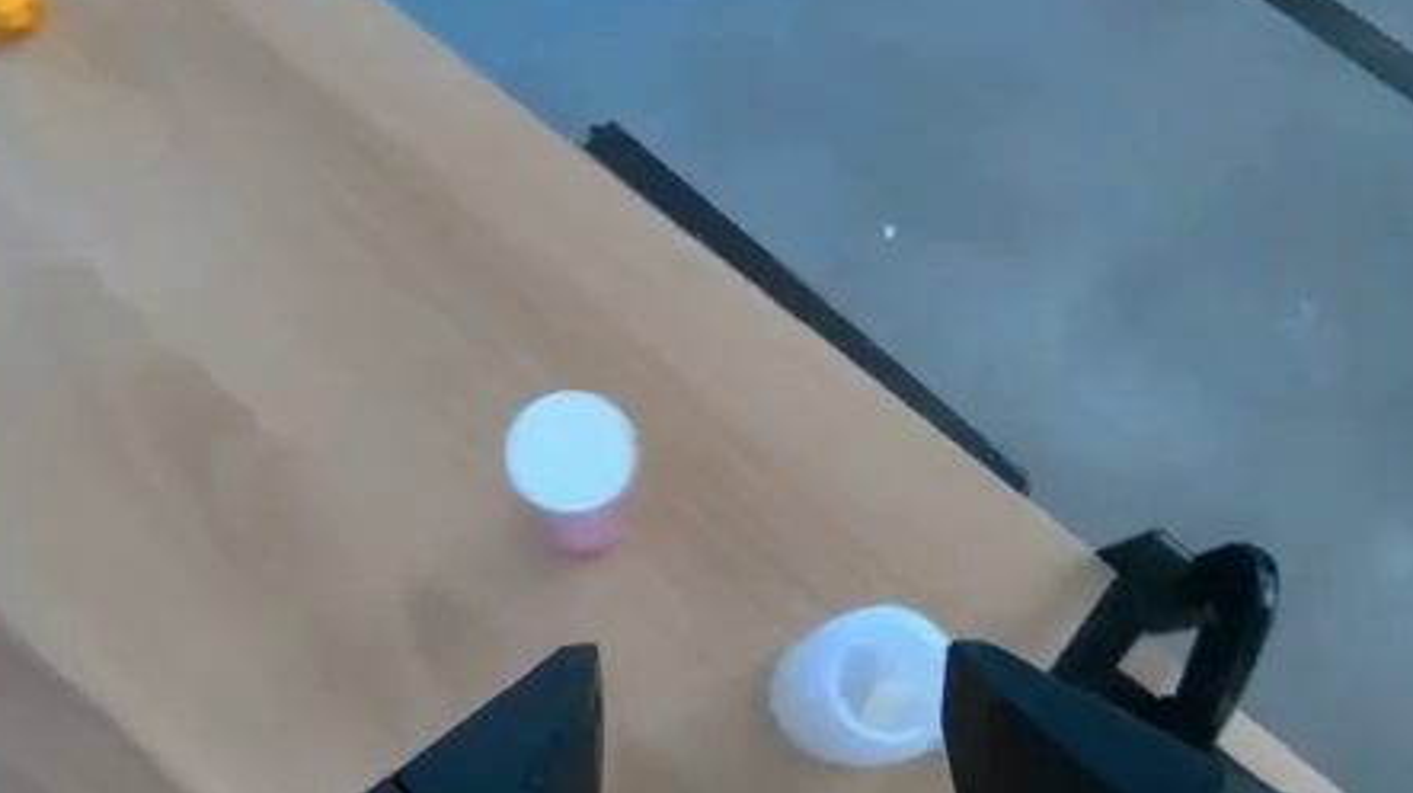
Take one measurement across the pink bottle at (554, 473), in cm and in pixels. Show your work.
Physical span ~ 2.6 cm
Opposite edges: (506, 473), (634, 473)
Apparent span = 634 - 506 = 128 px
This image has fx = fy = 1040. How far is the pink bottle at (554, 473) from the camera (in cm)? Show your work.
Distance = focal length * physical span / apparent span = 1040 * 2.6 / 128 = 21.1 cm
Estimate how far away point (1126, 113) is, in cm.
144.4
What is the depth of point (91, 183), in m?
0.29
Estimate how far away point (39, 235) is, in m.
0.28
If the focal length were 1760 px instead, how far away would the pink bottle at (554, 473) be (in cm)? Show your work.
Distance = focal length * physical span / apparent span = 1760 * 2.6 / 128 = 35.8 cm
